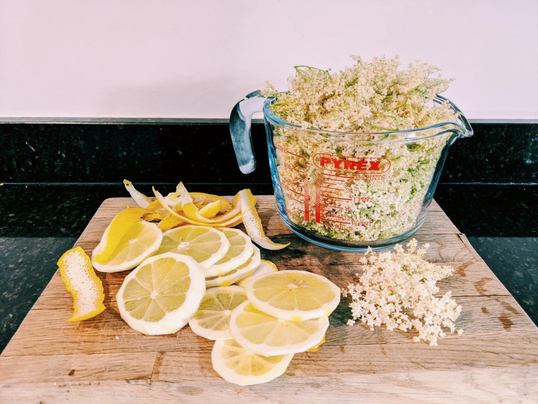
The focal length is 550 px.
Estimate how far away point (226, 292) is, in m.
0.432
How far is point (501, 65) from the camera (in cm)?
57.4
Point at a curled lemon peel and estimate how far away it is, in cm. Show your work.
Position in the image: (81, 284)
Opposite edges: (71, 249), (91, 317)
Size in pixels = sqrt((91 - 71)^2 + (317 - 249)^2) = 71 px
True size ≈ 5.7 cm
Depth = focal length * true size / size in pixels = 550 * 5.7 / 71 = 44.2 cm
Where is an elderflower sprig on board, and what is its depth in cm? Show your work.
Position in the image: (403, 293)
Opposite edges: (357, 274), (462, 330)
Size in pixels = sqrt((462 - 357)^2 + (330 - 274)^2) = 119 px
True size ≈ 9.1 cm
Depth = focal length * true size / size in pixels = 550 * 9.1 / 119 = 42.1 cm
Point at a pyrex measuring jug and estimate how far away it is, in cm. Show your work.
Position in the image: (348, 175)
Opposite edges: (238, 160), (434, 188)
Size in pixels = sqrt((434 - 238)^2 + (188 - 160)^2) = 198 px
True size ≈ 16.2 cm
Depth = focal length * true size / size in pixels = 550 * 16.2 / 198 = 45.0 cm
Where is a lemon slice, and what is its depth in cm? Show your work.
Position in the image: (273, 331)
Opposite edges: (230, 326), (322, 337)
Size in pixels = sqrt((322 - 230)^2 + (337 - 326)^2) = 93 px
True size ≈ 6.5 cm
Depth = focal length * true size / size in pixels = 550 * 6.5 / 93 = 38.4 cm
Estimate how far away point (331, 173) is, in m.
0.439
